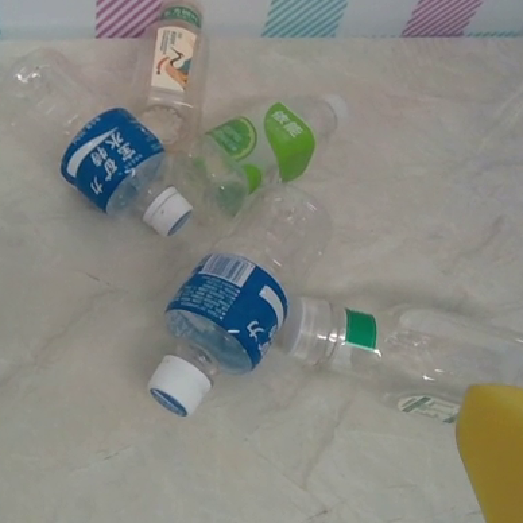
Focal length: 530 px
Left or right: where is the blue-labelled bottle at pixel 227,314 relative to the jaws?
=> right
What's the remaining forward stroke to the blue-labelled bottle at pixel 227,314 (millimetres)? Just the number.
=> 169
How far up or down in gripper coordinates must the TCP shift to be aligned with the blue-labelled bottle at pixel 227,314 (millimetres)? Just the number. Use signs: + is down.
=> 105
